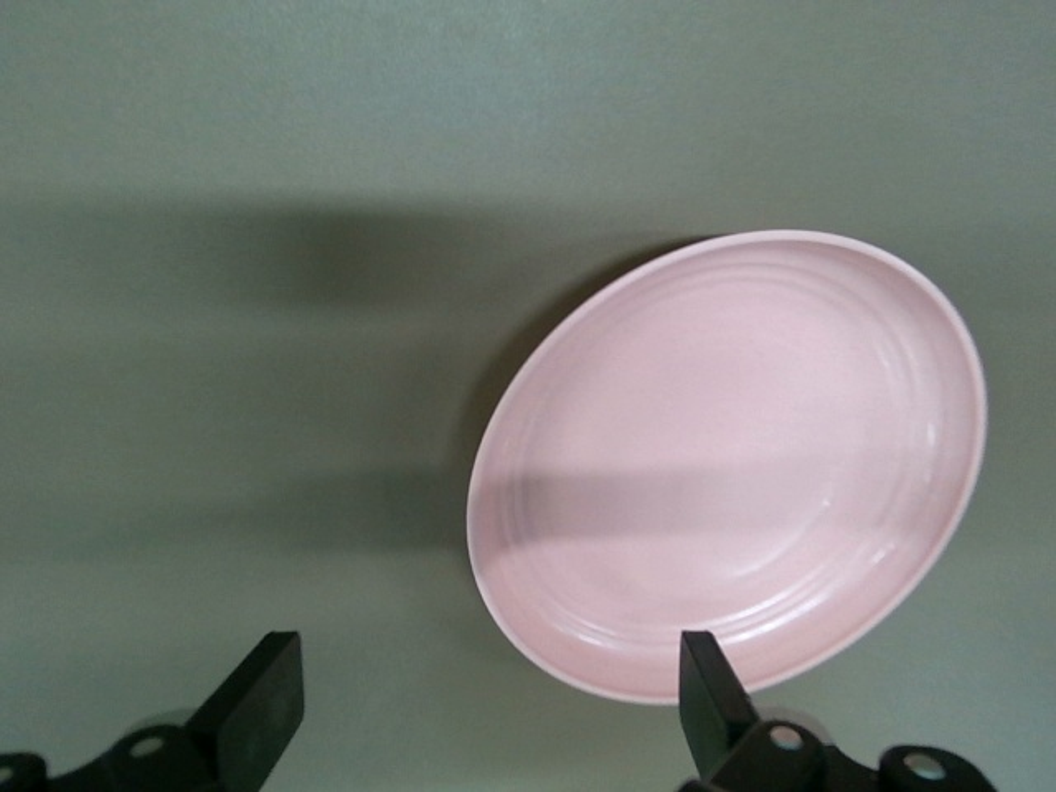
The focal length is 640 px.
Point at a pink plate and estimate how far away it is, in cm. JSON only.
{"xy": [726, 462], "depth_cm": 25.1}
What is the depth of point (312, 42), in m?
0.17
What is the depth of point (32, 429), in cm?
20.2
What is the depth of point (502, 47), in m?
0.18
